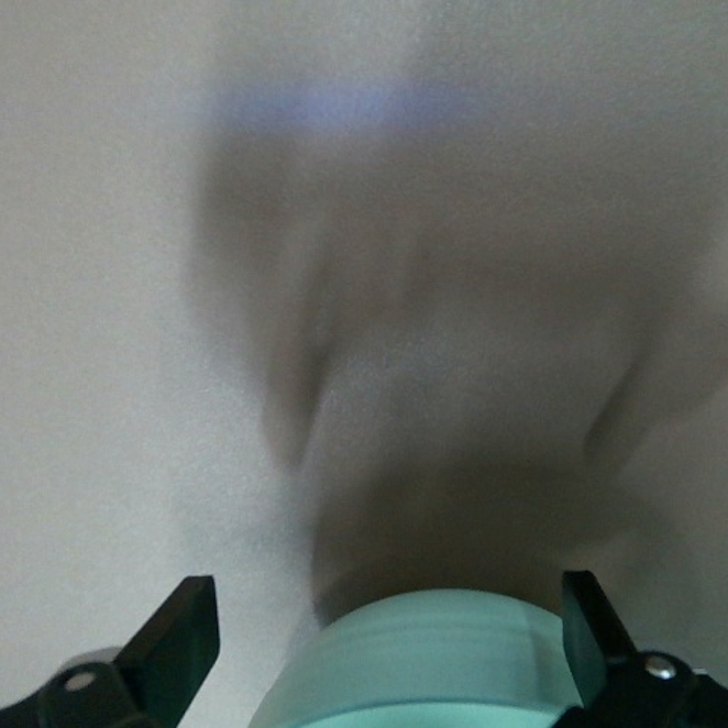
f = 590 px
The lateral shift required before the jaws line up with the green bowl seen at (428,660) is 10 millimetres right.
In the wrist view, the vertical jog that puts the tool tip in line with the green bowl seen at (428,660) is 12 millimetres down.
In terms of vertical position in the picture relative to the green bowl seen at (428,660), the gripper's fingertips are further up.
